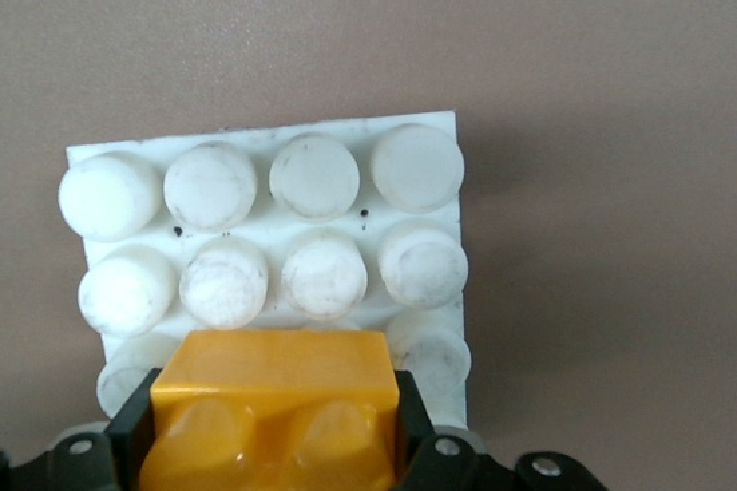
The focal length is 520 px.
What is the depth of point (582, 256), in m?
0.185
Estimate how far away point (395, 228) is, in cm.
16.6
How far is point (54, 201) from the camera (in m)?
0.177
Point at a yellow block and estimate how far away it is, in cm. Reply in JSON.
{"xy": [284, 415], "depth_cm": 13.2}
